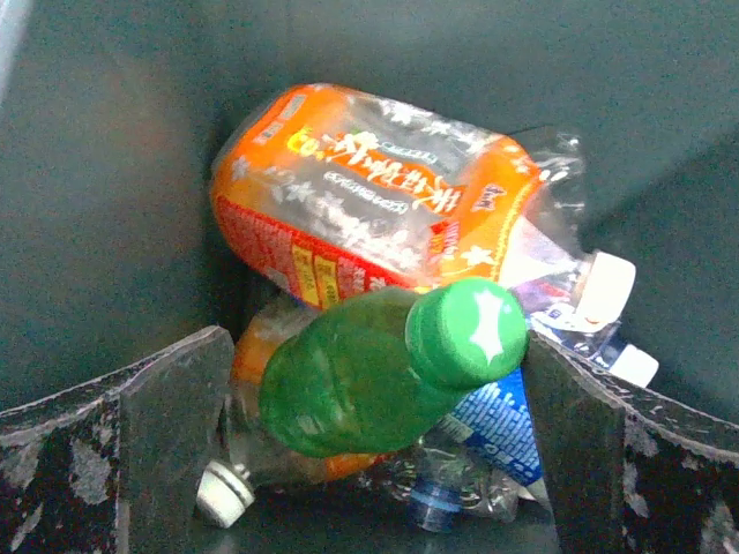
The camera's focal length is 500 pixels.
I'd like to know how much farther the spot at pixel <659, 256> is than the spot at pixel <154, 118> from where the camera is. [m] Just about 0.134 meters.
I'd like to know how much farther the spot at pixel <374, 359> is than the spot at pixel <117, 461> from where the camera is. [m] Just about 0.073 meters.
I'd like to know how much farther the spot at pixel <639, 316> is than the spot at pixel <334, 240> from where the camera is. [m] Just about 0.102 meters.
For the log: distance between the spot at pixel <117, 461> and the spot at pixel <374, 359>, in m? Close to 0.086 meters.
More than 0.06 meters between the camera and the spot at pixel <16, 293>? Yes
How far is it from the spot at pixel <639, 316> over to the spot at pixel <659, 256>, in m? It's about 0.041 meters.
